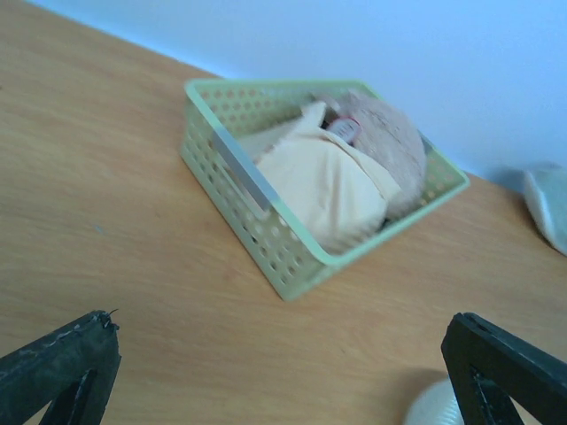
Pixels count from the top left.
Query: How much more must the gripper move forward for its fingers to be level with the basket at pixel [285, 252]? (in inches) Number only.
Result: 6.4
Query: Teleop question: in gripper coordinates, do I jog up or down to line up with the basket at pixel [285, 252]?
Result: down
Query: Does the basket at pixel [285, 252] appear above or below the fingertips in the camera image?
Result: above
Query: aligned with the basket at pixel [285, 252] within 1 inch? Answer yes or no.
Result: no
